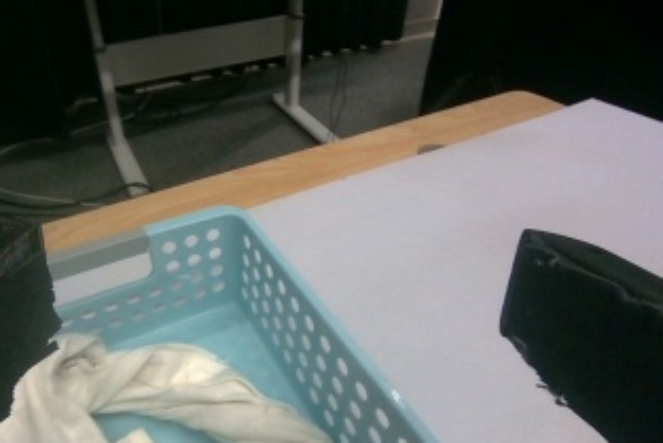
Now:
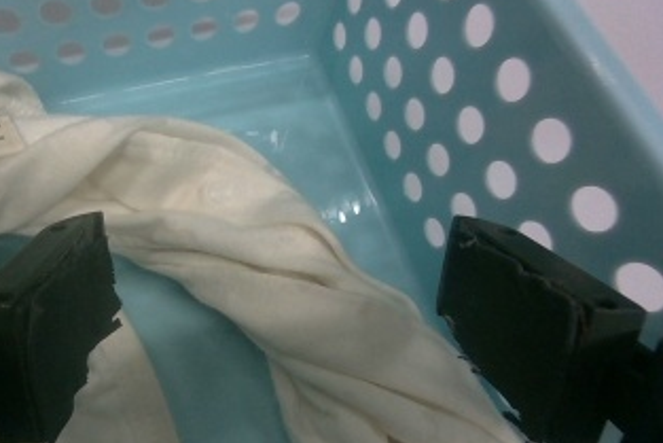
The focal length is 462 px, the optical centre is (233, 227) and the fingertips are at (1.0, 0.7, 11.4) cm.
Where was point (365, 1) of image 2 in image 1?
[249, 279]
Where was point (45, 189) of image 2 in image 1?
[116, 384]
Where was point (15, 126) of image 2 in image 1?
[101, 357]
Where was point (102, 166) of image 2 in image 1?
[140, 369]
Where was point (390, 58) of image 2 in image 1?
[263, 301]
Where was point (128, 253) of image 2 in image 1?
[157, 412]
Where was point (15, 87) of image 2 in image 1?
[96, 342]
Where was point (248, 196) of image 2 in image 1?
[209, 372]
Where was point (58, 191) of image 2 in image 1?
[122, 384]
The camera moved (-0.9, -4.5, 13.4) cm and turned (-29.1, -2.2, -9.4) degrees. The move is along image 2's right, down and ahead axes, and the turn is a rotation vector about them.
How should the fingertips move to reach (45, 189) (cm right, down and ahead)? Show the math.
In image 1: (116, 384)
Lens distortion: small
Corrected for the turn = (116, 384) rotated by (29.1, 2.2, 9.4) degrees = (134, 124)
Parallax in x = 134 - 45 = 89 px
Pixels from centre = 134 - 233 = -99 px
Depth = (focal length × move right - pixels from centre × move ahead) / parallax = (462 × (-0.9) - (-99) × 13.4) / 89 = (-415.8 - (-1326.6)) / 89 = 910.8 / 89 = 10.2 cm
Right of the camera = (x - centre x) × depth / focal length = (45 - 233) × 10.2 / 462 = -4.2 cm
Down from the camera = (y - centre y) × depth / focal length = (189 - 227) × 10.2 / 462 = -0.8 cm
From the fingertips = (right, down, depth) - fingertips = (-4.2, -0.8, 10.2) - (1.0, 0.7, 11.4) = (-5.2, -1.5, -1.2) cm
Between the fingers? no
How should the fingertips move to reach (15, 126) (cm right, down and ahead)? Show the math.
In image 1: (101, 357)
Lens distortion: small
Corrected for the turn = (101, 357) rotated by (29.1, 2.2, 9.4) degrees = (120, 96)
Parallax in x = 120 - 15 = 105 px
Pixels from centre = 120 - 233 = -113 px
Depth = (focal length × move right - pixels from centre × move ahead) / parallax = (462 × (-0.9) - (-113) × 13.4) / 105 = (-415.8 - (-1514.2)) / 105 = 1098.4 / 105 = 10.5 cm
Right of the camera = (x - centre x) × depth / focal length = (15 - 233) × 10.5 / 462 = -5.0 cm
Down from the camera = (y - centre y) × depth / focal length = (126 - 227) × 10.5 / 462 = -2.3 cm
From the fingertips = (right, down, depth) - fingertips = (-5.0, -2.3, 10.5) - (1.0, 0.7, 11.4) = (-6.0, -3.0, -0.9) cm
Between the fingers? no
